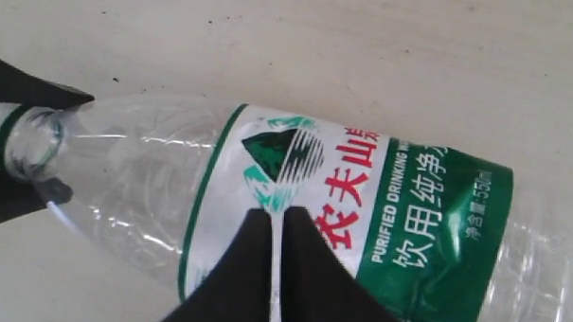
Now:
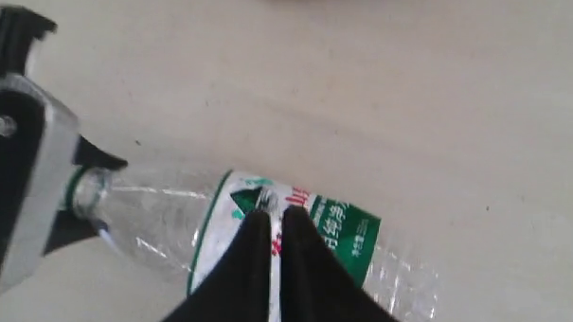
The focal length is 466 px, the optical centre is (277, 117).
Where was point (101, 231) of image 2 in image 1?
[50, 203]
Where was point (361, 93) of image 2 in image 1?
out of view
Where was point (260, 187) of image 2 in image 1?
[293, 130]
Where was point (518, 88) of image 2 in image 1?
out of view
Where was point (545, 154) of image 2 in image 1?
out of view
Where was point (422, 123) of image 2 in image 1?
[563, 15]
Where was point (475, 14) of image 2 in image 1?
out of view
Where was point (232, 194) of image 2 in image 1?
[245, 141]
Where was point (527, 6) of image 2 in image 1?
out of view
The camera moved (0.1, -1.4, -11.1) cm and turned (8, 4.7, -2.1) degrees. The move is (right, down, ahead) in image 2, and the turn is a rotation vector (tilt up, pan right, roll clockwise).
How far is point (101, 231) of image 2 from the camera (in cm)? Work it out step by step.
Match in image 1: (50, 203)
Lens distortion: small
Without the rotation = (50, 203) rotated by (-8, -4.7, 2.1) degrees = (-13, 268)
Shift in x = -13 - 101 = -114 px
Pixels from centre = -13 - 277 = -290 px
Depth = (focal length * move right - pixels from centre * move ahead) / shift = (466 * 0.1 - (-290) * (-11.1)) / (-114) = (46.6 - 3219) / (-114) = -3172.4 / (-114) = 27.8 cm
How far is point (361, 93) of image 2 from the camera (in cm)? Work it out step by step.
Match in image 1: out of view, so can't triangulate
Depth ≈ 32.0 cm
